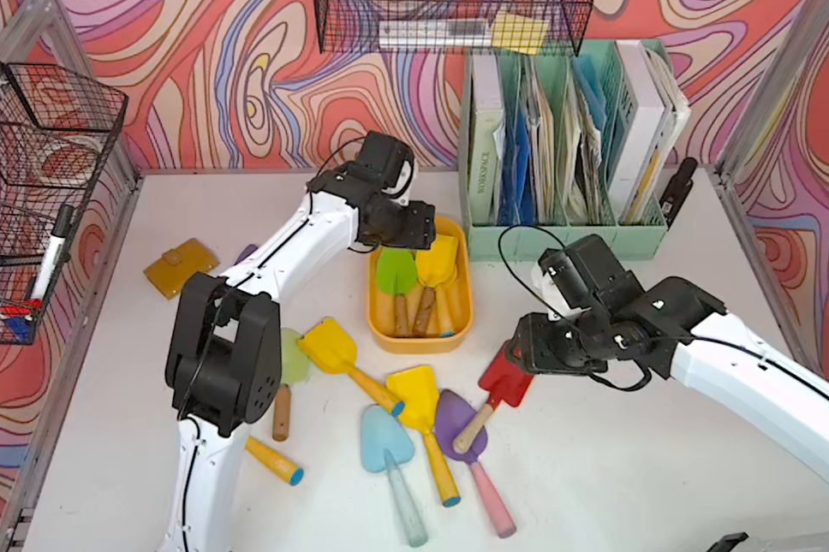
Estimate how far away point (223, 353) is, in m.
0.585
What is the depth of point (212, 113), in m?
1.165
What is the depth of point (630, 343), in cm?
55.9
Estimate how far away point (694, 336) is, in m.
0.530
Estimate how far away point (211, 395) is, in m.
0.571
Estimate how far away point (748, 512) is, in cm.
91.5
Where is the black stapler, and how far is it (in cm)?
(680, 185), 117.1 cm
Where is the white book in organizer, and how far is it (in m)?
(653, 137), 0.985 m
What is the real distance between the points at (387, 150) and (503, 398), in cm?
41.4
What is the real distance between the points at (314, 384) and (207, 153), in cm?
53.9
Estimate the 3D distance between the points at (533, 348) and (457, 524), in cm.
29.2
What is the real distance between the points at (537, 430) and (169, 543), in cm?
51.9
